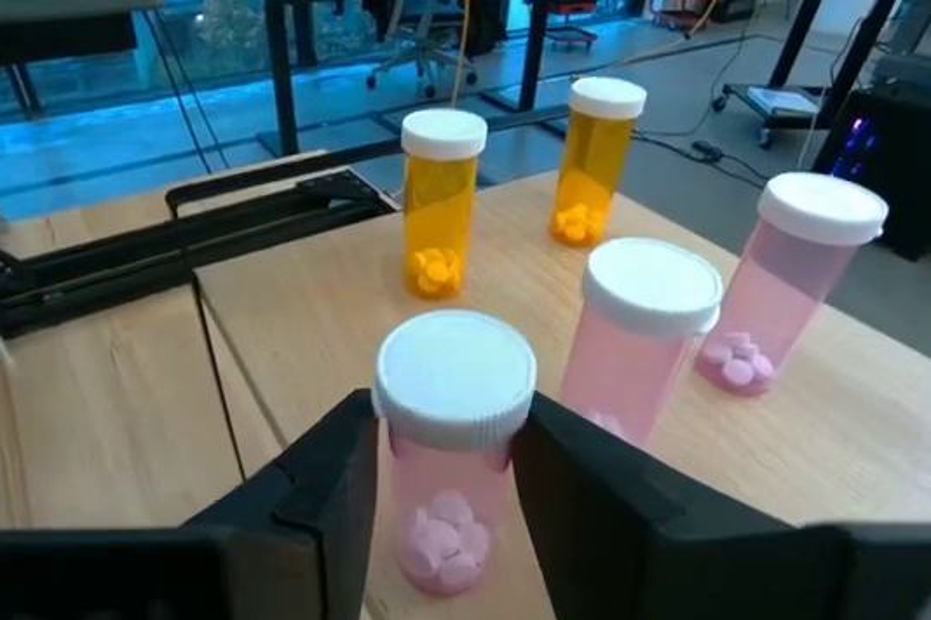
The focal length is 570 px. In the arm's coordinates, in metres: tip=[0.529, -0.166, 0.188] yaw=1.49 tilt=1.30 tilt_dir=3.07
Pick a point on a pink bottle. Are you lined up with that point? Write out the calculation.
Pink bottle: at (455, 457)
Spot straight below the gripper: (452, 408)
Offset right in the picture ≈ -0.001 m
Offset up in the picture ≈ -0.019 m
Picture right, in the arm's axes = (cos(yaw), sin(yaw)) = (cos(1.49), sin(1.49)) = (0.081, 0.997)
Picture up, in the arm's axes = (-sin(yaw), cos(yaw)) = (-0.997, 0.081)
Move = offset right · picture right + offset up · picture up = -0.001 · (0.081, 0.997) + (-0.019) · (-0.997, 0.081) = (0.019, -0.003) m
Goal = tip + move = (0.529, -0.166) + (0.019, -0.003) = (0.548, -0.169) m
Length of the move = √(0.019² + (-0.003)²) = 0.019 m
Lined up (within 0.02 m)? 0.019 < 0.02, so yes
